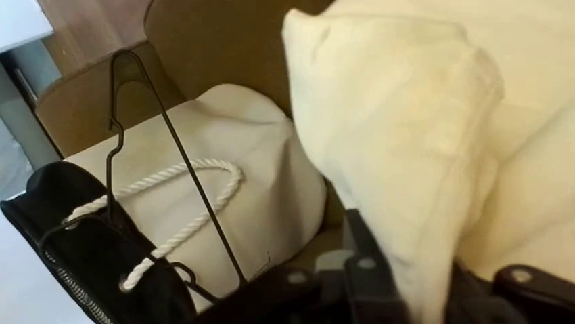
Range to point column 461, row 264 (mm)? 127 millimetres
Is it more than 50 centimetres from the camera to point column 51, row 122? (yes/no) yes
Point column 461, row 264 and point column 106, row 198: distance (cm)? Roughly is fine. 64 centimetres
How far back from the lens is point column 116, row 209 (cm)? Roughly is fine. 69 centimetres
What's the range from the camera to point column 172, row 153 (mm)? 808 millimetres
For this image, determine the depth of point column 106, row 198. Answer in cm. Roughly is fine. 69 centimetres
